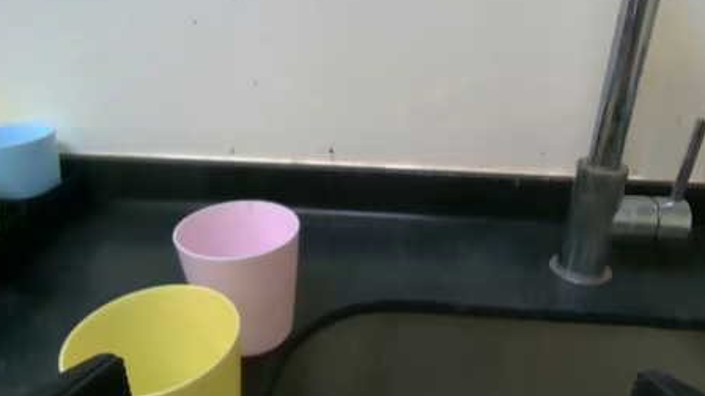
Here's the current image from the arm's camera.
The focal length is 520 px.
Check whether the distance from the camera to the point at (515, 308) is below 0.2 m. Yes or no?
no

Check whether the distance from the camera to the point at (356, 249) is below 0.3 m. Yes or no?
no

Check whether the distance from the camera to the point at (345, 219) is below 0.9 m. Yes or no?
yes

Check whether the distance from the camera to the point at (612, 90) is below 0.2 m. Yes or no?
no

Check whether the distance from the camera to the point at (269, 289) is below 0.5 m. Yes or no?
yes

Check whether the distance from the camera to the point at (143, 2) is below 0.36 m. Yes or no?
no

